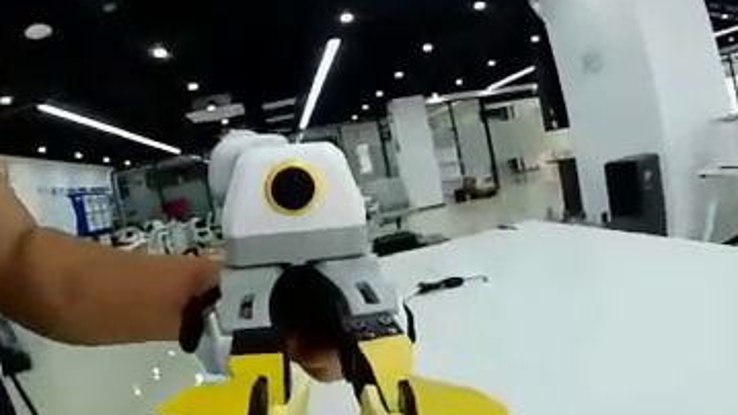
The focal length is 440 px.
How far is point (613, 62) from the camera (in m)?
2.526
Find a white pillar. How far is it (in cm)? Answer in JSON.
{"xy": [410, 122], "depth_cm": 537.2}
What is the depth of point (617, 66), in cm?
249.9
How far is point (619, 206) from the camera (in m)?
2.457
